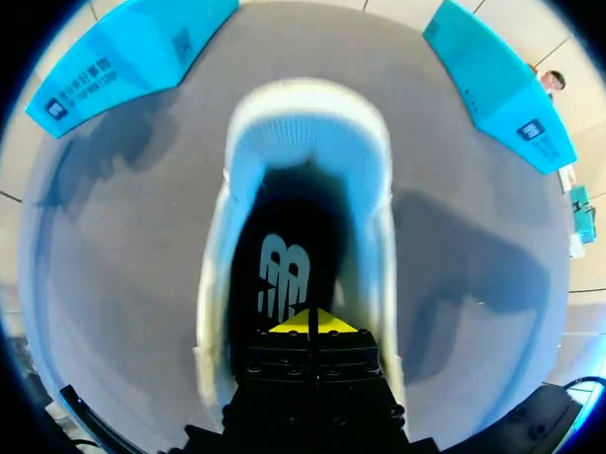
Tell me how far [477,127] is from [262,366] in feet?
1.223

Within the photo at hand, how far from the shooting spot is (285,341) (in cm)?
7.3

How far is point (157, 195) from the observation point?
5.95 inches

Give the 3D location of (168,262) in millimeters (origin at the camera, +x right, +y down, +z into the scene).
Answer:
(-111, 27, 143)

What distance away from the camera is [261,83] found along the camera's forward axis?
18.0 cm

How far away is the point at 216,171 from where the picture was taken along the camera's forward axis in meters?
0.159

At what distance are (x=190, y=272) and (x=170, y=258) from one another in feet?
0.073

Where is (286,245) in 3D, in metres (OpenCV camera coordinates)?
(-0.009, 0.010, 0.112)

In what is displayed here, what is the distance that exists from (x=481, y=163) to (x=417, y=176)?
0.137m

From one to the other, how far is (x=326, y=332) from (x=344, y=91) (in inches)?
8.73

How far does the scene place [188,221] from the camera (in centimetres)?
15.0

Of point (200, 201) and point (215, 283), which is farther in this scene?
point (200, 201)

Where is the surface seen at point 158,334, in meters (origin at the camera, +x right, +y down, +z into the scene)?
(-0.127, 0.091, 0.131)

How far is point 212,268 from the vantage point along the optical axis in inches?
2.75

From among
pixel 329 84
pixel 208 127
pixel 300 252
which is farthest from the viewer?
pixel 329 84

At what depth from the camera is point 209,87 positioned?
17.5 centimetres

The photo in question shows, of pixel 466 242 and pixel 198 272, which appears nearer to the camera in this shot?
pixel 198 272

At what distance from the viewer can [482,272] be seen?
0.168m

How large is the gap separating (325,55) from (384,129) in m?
0.134

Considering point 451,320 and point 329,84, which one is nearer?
point 451,320

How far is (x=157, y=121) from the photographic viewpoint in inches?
6.43

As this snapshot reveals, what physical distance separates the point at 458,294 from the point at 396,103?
0.222 m

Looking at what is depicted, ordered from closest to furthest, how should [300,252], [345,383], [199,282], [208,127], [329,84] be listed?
[345,383] → [300,252] → [199,282] → [208,127] → [329,84]
